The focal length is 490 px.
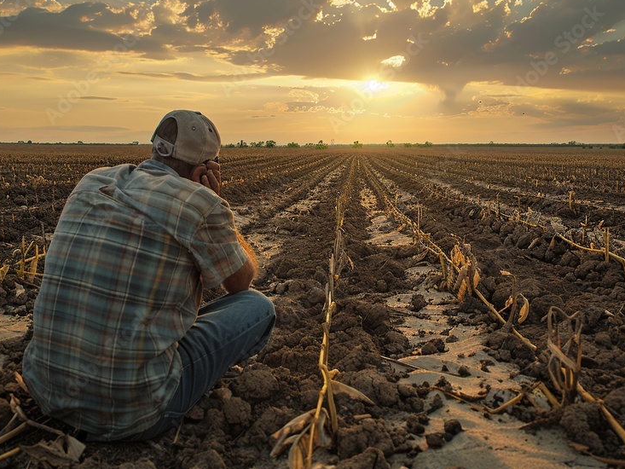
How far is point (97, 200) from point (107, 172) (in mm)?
266

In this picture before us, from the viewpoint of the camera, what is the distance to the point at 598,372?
289cm

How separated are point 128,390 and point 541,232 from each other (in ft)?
18.7

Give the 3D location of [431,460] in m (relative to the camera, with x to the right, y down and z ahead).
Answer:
(0.54, 1.02, 2.25)

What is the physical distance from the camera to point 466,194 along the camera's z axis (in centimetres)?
1419

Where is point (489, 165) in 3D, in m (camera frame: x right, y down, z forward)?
(10.26, -4.00, 28.31)

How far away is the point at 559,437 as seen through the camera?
2.33m

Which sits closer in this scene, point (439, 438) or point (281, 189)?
point (439, 438)

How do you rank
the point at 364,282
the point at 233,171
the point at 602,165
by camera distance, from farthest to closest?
the point at 602,165, the point at 233,171, the point at 364,282

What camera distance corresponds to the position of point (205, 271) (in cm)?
219

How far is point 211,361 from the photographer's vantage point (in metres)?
2.49

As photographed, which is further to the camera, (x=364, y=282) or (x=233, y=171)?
(x=233, y=171)

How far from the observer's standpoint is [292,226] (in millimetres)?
8811

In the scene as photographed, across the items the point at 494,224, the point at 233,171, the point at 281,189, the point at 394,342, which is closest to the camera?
the point at 394,342

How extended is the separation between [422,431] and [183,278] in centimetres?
139

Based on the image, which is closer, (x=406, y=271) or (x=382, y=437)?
(x=382, y=437)

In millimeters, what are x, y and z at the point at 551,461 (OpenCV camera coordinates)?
(1032, 981, 2143)

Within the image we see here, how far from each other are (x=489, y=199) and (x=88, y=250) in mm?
11909

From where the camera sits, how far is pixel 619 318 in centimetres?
365

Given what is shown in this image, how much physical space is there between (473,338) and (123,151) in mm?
60218

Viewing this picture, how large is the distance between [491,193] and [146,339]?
43.4ft

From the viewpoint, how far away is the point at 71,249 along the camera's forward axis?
210 cm

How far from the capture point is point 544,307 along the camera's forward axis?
395 centimetres
